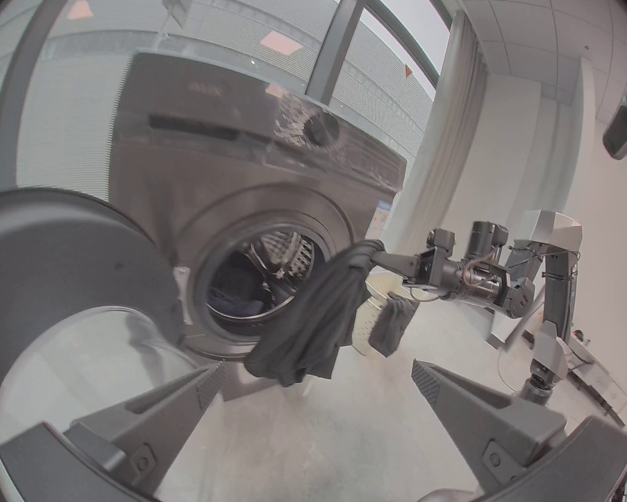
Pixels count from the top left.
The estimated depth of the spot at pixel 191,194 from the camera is 25 cm.
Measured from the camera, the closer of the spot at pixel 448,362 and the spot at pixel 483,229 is the spot at pixel 483,229.
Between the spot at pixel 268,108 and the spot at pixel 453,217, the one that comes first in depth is the spot at pixel 268,108.
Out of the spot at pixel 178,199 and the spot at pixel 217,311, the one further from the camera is the spot at pixel 217,311.
